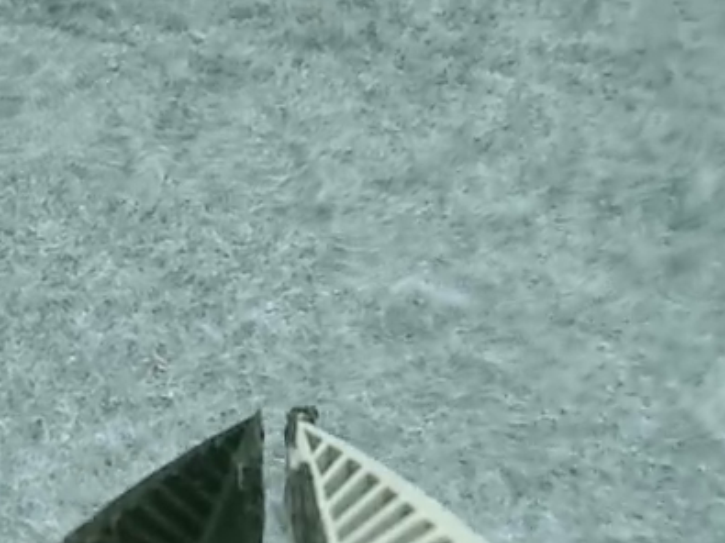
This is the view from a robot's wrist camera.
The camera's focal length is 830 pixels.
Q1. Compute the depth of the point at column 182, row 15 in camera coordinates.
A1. The distance between the lens and the point at column 182, row 15 is 18.9 cm.

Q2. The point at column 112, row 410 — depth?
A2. Relative to the camera, the point at column 112, row 410 sits at a depth of 17.6 cm.

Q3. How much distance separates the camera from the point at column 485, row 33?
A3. From where the picture was taken, the point at column 485, row 33 is about 18.6 cm away.

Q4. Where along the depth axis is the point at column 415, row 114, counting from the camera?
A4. The depth of the point at column 415, row 114 is 18.4 cm.

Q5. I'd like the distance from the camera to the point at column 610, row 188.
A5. The depth of the point at column 610, row 188 is 18.0 cm.

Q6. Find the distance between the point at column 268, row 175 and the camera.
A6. The distance from the camera to the point at column 268, row 175 comes out to 18.2 cm.

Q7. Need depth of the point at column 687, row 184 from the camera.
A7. The image puts the point at column 687, row 184 at a depth of 17.9 cm.

